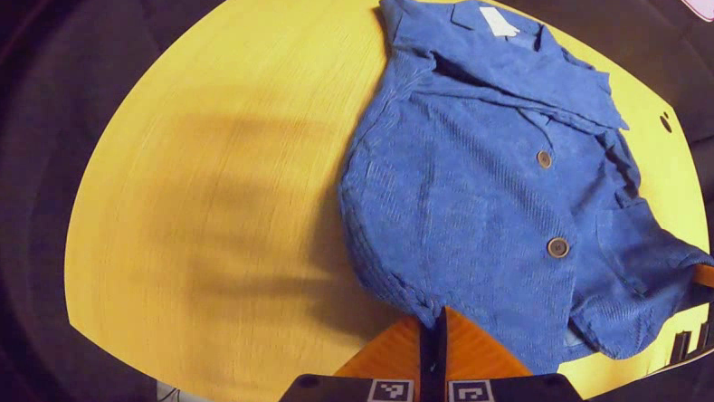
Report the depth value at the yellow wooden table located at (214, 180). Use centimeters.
Around 25.2 cm

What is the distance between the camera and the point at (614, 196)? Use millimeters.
Around 256 mm

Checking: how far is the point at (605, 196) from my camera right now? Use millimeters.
Around 253 mm

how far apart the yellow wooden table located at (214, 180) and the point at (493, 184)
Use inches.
Around 10.5 in

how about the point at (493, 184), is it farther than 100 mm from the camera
Yes

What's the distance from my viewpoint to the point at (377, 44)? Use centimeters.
Around 32.6 cm

